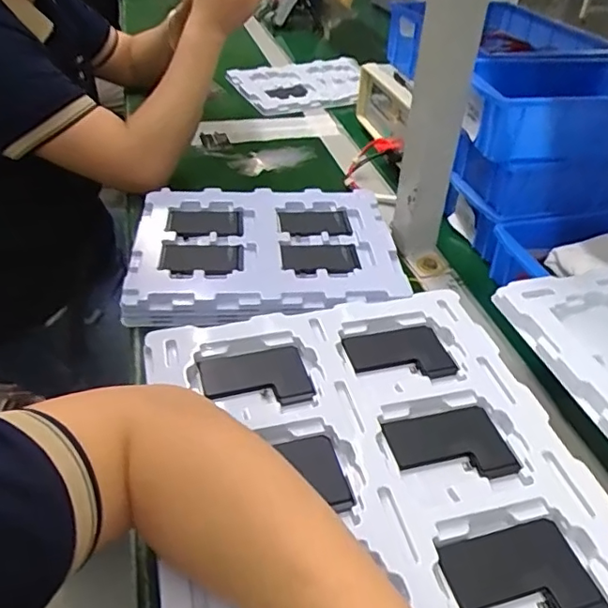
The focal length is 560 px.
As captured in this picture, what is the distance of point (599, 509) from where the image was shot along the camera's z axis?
34.8cm

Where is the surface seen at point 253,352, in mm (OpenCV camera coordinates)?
(-41, 39, 452)

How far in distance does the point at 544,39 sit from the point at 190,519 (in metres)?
0.800

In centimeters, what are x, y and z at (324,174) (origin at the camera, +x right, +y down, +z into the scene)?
(2.9, -18.7, 79.8)

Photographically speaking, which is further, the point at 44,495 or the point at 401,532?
the point at 401,532

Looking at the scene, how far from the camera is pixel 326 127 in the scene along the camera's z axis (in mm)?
909

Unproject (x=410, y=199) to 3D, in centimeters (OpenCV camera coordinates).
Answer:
(11.3, -11.1, 59.0)

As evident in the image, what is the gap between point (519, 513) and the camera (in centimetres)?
34.8

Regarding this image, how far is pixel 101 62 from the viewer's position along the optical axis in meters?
0.915

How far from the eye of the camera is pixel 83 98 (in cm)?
63.6

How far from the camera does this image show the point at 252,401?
41.5 centimetres

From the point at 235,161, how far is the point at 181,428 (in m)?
0.570

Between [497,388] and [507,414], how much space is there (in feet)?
0.074

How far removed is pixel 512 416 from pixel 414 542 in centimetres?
13.1

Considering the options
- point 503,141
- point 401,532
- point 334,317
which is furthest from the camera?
point 503,141

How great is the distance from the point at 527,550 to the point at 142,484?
230mm

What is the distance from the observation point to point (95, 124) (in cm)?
64.5

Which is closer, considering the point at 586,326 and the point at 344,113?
the point at 586,326

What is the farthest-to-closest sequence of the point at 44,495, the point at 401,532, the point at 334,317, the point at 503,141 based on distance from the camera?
the point at 503,141 → the point at 334,317 → the point at 401,532 → the point at 44,495

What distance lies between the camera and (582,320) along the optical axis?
458mm

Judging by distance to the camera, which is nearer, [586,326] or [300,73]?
[586,326]

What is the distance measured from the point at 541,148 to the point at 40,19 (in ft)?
2.124

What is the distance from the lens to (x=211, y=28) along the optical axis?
0.704 metres
